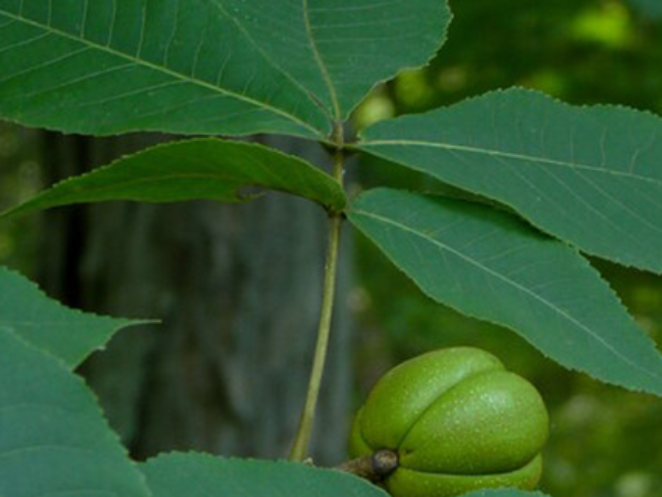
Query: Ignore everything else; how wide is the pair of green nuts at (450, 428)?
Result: 4.4 cm
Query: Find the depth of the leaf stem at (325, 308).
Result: 51.3 cm
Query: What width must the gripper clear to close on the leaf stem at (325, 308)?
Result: 0.2 cm
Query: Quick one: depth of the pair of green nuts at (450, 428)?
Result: 51.8 cm
